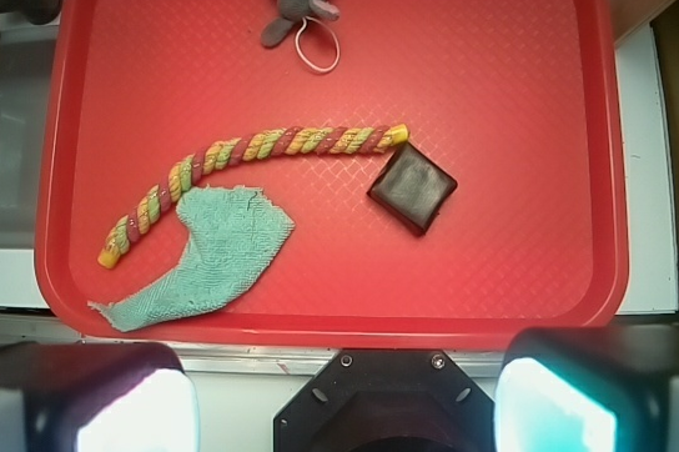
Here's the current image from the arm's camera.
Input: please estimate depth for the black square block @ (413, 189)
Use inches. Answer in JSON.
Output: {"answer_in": 10.4}
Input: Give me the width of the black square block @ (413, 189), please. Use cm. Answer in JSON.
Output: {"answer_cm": 4.4}
